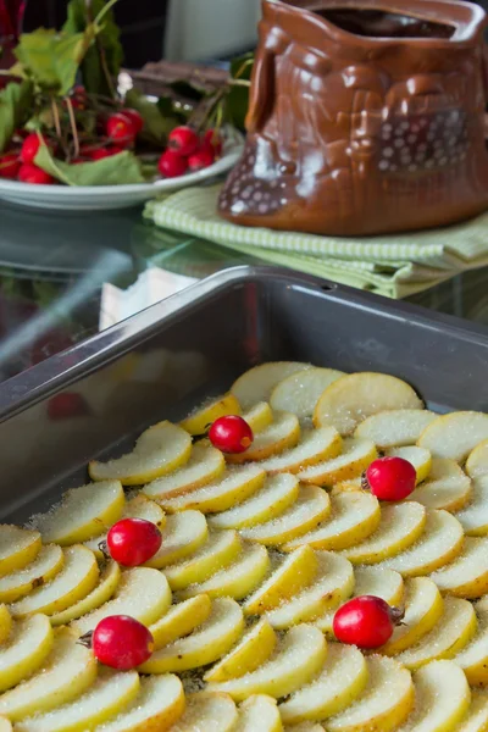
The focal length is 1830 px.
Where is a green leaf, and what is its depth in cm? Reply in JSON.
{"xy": [93, 170], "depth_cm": 128.2}
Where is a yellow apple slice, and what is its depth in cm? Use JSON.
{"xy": [281, 666], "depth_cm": 87.1}
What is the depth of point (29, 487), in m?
1.021
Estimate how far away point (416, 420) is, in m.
1.086
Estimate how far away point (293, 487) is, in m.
1.012
